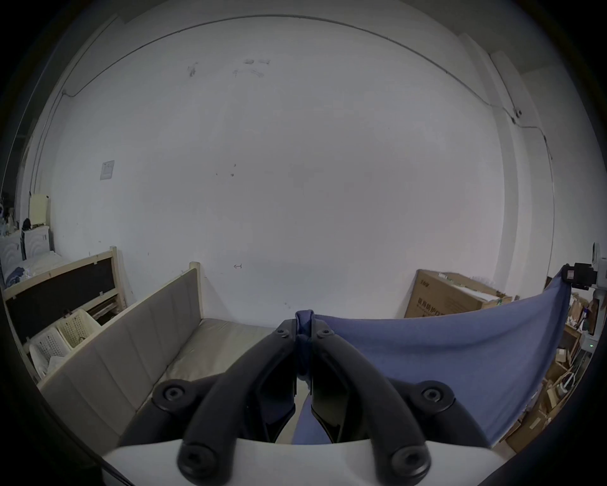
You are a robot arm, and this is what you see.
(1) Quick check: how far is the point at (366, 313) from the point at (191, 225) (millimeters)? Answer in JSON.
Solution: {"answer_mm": 1308}
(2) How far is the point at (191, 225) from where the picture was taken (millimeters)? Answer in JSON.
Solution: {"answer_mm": 972}
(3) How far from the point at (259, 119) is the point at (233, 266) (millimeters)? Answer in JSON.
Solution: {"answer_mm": 910}
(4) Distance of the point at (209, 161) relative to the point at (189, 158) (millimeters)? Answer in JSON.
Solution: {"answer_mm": 153}
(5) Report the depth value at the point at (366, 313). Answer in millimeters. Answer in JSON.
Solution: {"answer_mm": 1158}
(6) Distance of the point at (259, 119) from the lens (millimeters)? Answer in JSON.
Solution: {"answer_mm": 892}
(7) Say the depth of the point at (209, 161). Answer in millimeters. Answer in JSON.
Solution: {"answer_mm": 918}
